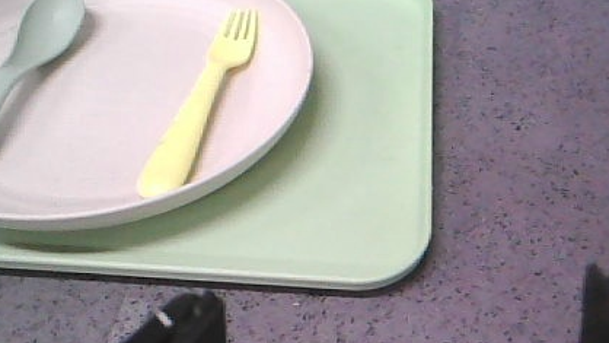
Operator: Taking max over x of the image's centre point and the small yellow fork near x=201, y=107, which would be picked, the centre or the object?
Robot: The centre
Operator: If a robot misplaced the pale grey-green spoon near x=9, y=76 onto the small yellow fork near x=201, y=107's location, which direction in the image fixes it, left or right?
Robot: Left
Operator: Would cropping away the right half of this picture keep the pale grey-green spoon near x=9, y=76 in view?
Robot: Yes
